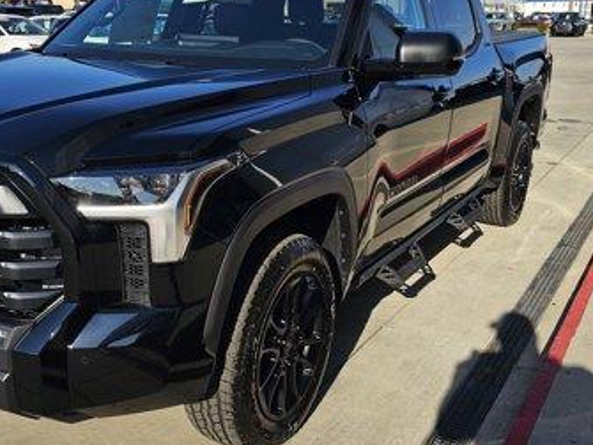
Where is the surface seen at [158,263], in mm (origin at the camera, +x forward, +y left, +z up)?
(2343, 403, -118)

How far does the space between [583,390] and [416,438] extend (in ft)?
3.02

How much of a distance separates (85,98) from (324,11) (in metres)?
1.37

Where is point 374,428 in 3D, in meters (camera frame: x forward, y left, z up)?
(3.39, -0.31, -0.84)

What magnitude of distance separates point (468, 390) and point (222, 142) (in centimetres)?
187

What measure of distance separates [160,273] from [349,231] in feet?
3.79

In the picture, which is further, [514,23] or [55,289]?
[514,23]

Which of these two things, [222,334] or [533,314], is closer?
[222,334]

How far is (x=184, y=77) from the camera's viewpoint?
3.09m

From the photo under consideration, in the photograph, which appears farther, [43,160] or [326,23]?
[326,23]

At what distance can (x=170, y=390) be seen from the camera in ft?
8.14

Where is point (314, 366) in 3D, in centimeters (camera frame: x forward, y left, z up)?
(330, -7, -58)

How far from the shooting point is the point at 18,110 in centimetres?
252

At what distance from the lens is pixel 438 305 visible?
4.77m

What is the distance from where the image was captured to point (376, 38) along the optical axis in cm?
370

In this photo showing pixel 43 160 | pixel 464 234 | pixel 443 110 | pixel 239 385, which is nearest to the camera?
pixel 43 160

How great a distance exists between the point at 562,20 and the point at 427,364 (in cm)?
4948

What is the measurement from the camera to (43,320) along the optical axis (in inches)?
91.4

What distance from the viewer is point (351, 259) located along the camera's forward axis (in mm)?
3412

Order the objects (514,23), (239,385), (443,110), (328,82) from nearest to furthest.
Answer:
(239,385) → (328,82) → (443,110) → (514,23)

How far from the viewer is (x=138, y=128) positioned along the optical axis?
8.13 ft

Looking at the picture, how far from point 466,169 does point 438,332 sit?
114 cm

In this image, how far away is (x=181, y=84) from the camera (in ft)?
9.63
